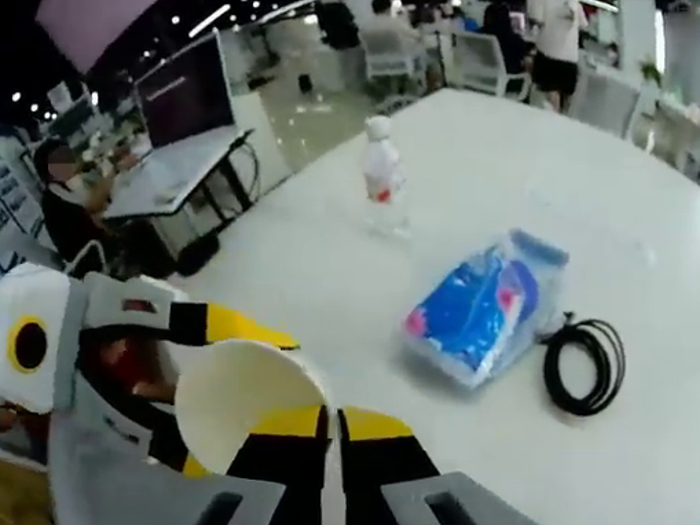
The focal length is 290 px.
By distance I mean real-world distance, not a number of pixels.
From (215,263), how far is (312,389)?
0.45 metres

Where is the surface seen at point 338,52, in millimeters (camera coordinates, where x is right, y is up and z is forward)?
(-82, 2508, 2826)

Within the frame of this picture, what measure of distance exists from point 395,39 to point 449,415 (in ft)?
9.38

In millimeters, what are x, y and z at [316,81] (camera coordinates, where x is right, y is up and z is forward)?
(-465, 2844, 3925)

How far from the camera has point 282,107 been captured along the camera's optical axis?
3891mm

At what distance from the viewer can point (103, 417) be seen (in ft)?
0.32

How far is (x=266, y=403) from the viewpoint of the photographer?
0.11 m

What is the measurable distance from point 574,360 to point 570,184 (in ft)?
1.24

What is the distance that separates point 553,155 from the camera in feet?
1.70

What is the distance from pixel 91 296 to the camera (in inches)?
4.41

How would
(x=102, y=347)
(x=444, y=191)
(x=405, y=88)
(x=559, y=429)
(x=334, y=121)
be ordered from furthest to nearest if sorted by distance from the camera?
(x=334, y=121) > (x=405, y=88) > (x=444, y=191) > (x=559, y=429) > (x=102, y=347)

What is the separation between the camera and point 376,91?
298.7 centimetres

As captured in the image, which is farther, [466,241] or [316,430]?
[466,241]

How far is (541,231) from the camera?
15.02 inches

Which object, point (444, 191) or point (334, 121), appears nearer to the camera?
point (444, 191)

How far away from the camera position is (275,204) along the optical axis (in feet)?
1.87

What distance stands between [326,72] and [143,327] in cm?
441.6

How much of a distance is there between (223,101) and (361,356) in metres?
0.54

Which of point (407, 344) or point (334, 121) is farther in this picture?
point (334, 121)

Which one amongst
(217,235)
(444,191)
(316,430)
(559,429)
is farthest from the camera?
(217,235)

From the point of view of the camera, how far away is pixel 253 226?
0.54 m

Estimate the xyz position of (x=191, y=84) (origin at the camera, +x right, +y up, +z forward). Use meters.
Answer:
(-0.334, 0.397, 0.481)

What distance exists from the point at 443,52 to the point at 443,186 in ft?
9.80
